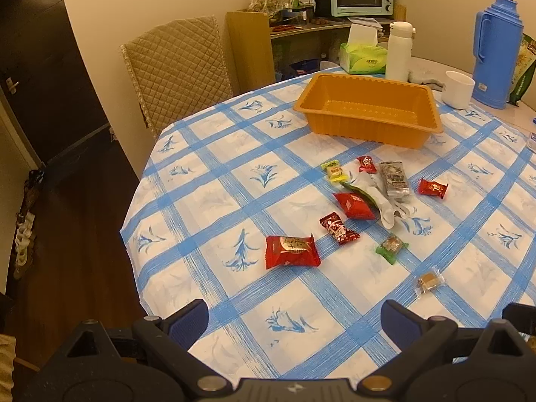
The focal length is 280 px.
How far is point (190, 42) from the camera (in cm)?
95.2
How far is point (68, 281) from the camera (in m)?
1.281
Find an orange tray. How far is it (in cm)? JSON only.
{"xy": [353, 106], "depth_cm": 60.2}
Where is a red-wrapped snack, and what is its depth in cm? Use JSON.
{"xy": [288, 251], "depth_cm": 33.6}
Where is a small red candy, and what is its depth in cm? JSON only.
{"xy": [430, 188], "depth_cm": 40.8}
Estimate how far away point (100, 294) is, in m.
1.227
